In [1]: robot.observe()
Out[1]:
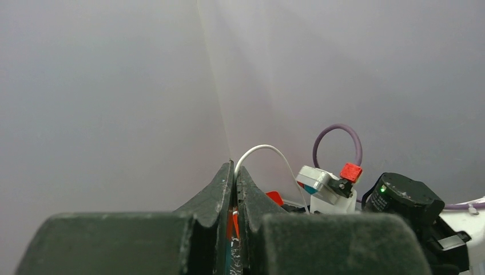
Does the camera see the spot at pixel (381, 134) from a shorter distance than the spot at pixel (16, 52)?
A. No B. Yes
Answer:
A
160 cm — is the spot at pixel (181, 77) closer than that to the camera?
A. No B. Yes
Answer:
B
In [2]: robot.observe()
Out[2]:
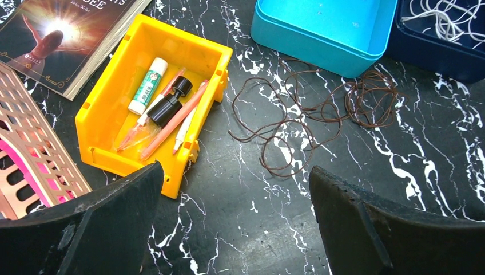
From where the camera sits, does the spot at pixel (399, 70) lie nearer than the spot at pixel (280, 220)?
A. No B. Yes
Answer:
A
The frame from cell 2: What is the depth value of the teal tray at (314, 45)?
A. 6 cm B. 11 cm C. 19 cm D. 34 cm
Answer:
D
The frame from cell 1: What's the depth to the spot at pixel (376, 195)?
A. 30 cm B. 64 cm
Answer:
A
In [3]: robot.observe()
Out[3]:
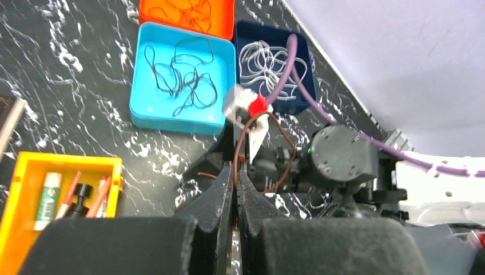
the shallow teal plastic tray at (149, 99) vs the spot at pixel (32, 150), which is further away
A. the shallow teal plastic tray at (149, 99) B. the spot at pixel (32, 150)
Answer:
A
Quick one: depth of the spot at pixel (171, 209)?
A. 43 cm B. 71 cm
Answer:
A
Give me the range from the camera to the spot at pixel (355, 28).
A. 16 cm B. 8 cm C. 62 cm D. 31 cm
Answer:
C
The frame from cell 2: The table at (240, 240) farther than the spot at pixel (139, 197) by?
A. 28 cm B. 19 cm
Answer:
B
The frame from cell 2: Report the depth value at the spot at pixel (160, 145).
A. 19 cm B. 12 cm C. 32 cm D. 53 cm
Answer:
C
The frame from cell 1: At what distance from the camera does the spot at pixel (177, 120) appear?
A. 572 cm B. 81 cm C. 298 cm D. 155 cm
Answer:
B
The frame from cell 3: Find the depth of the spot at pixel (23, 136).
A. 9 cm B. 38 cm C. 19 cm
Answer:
B
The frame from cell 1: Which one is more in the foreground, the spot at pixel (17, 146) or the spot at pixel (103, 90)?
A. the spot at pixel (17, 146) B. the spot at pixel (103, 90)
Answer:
A
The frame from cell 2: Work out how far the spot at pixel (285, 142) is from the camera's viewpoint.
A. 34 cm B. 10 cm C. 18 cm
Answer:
A
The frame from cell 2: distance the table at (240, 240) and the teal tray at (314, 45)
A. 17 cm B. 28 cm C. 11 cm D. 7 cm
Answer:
B
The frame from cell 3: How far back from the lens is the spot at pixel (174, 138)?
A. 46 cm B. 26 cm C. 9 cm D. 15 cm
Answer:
A
